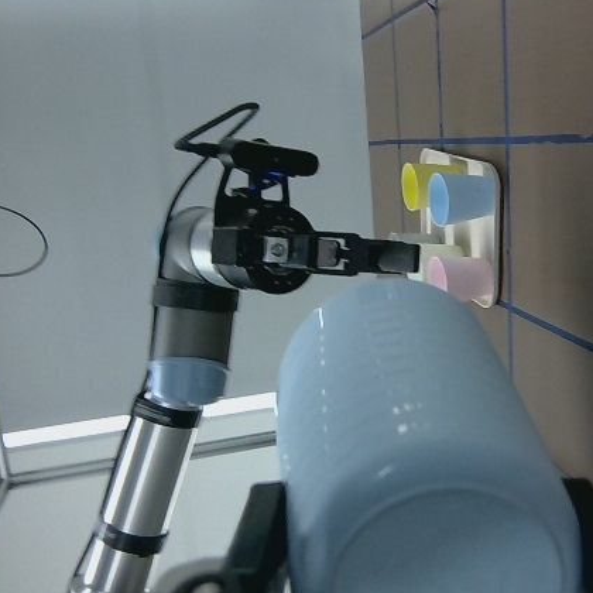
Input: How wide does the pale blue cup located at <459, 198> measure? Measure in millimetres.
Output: 64 mm
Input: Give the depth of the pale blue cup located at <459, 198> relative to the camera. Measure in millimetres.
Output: 920 mm from the camera.
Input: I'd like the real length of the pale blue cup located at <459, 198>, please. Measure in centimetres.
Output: 9.8 cm end to end.
